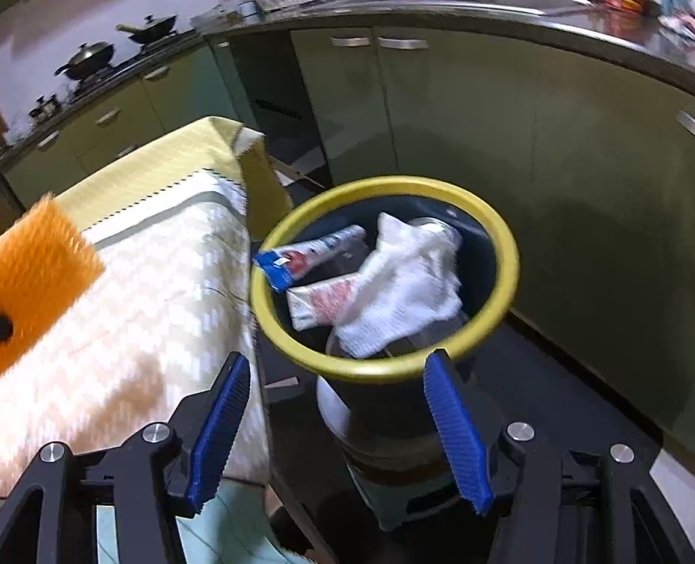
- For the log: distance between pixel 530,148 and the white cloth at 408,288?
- around 45.7 cm
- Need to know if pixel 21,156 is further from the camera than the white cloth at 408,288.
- yes
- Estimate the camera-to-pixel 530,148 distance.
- around 58.1 cm
